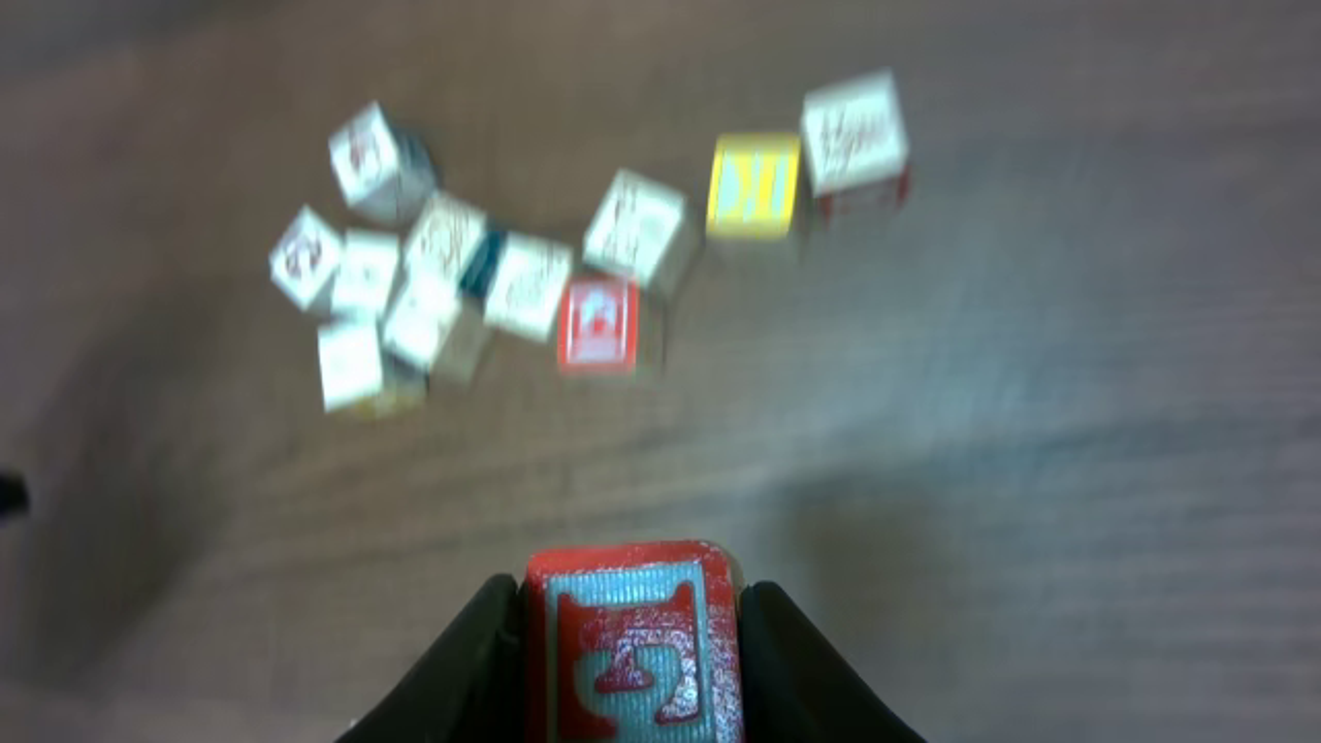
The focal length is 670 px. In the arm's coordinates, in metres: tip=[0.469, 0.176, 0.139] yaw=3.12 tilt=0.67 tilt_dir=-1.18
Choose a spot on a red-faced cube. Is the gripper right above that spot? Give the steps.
Red-faced cube: at (611, 327)
Spot straight below the gripper: (652, 614)
Offset right in the picture ≈ -0.054 m
Offset up in the picture ≈ 0.074 m
Picture right, in the arm's axes = (cos(yaw), sin(yaw)) = (cos(3.12), sin(3.12)) = (-1.000, 0.022)
Picture up, in the arm's axes = (-sin(yaw), cos(yaw)) = (-0.022, -1.000)
Move = offset right × picture right + offset up × picture up = -0.054 × (-1.000, 0.022) + 0.074 × (-0.022, -1.000) = (0.052, -0.075) m
New position = tip + move = (0.469, 0.176) + (0.052, -0.075) = (0.521, 0.101) m
Distance to move = √(0.052² + (-0.075)²) = 0.091 m
Lined up (within 0.02 m)? 0.091 ≥ 0.02, so no
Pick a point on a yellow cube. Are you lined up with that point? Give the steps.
Yellow cube: at (754, 172)
Spot straight below the gripper: (652, 614)
Offset right in the picture ≈ -0.003 m
Offset up in the picture ≈ 0.124 m
Picture right, in the arm's axes = (cos(yaw), sin(yaw)) = (cos(3.12), sin(3.12)) = (-1.000, 0.022)
Picture up, in the arm's axes = (-sin(yaw), cos(yaw)) = (-0.022, -1.000)
Move = offset right × picture right + offset up × picture up = -0.003 × (-1.000, 0.022) + 0.124 × (-0.022, -1.000) = (0.000, -0.124) m
New position = tip + move = (0.469, 0.176) + (0.000, -0.124) = (0.469, 0.052) m
Distance to move = √(0.000² + (-0.124)²) = 0.124 m
Lined up (within 0.02 m)? 0.124 ≥ 0.02, so no
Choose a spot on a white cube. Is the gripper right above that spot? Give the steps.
White cube: at (378, 153)
Spot straight below the gripper: (652, 614)
Offset right in the picture ≈ -0.163 m
Offset up in the picture ≈ 0.159 m
Picture right, in the arm's axes = (cos(yaw), sin(yaw)) = (cos(3.12), sin(3.12)) = (-1.000, 0.022)
Picture up, in the arm's axes = (-sin(yaw), cos(yaw)) = (-0.022, -1.000)
Move = offset right × picture right + offset up × picture up = -0.163 × (-1.000, 0.022) + 0.159 × (-0.022, -1.000) = (0.160, -0.163) m
New position = tip + move = (0.469, 0.176) + (0.160, -0.163) = (0.629, 0.013) m
Distance to move = √(0.160² + (-0.163)²) = 0.228 m
Lined up (within 0.02 m)? 0.228 ≥ 0.02, so no
